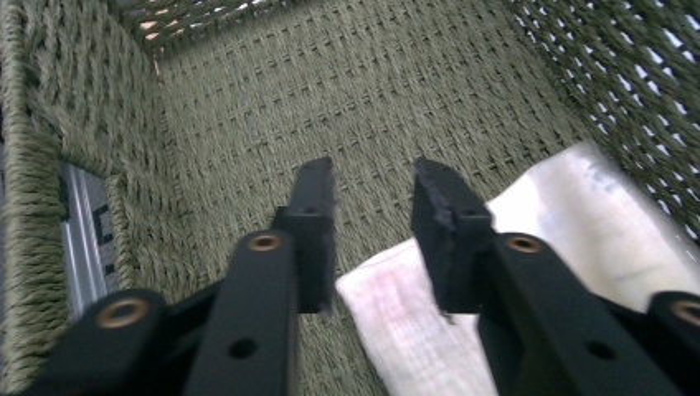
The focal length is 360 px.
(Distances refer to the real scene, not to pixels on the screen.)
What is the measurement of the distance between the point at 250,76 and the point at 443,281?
0.727 ft

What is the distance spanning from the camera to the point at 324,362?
19.2 centimetres

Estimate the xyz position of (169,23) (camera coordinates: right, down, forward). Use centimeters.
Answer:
(-13.3, -12.9, 26.2)

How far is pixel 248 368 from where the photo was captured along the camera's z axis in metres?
0.05

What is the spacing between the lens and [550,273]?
6.8cm

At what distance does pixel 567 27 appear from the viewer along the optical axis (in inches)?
7.83

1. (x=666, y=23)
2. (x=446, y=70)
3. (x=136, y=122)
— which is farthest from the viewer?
(x=446, y=70)

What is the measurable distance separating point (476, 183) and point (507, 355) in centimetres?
15.4

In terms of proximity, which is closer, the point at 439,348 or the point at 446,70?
the point at 439,348

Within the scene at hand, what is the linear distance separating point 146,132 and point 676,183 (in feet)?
0.94

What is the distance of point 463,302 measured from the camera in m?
0.08

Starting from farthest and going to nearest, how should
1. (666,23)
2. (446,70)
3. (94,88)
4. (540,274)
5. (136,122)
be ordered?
(446,70)
(136,122)
(94,88)
(666,23)
(540,274)

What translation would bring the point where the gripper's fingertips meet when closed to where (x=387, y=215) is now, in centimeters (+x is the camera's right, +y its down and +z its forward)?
(1.2, 0.8, 10.1)

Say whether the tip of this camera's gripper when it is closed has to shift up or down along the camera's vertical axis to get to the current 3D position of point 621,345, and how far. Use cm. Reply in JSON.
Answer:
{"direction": "down", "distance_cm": 2.0}

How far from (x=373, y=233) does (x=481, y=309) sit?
130mm

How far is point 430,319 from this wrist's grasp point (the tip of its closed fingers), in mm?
90

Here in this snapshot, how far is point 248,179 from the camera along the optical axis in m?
0.23

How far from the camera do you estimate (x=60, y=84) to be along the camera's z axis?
15.5cm

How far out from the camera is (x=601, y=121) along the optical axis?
0.655 feet

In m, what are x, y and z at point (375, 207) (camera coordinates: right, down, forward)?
(0.015, 0.005, 0.215)

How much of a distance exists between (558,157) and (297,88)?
0.17 meters

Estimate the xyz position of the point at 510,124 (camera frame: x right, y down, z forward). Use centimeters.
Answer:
(9.9, -4.5, 21.9)

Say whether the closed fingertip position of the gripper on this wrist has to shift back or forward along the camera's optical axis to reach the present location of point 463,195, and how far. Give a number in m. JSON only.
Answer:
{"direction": "back", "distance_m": 0.022}

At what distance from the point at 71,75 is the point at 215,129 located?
0.09 m

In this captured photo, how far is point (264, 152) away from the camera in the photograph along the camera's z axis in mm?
235

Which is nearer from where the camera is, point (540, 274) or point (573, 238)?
point (540, 274)
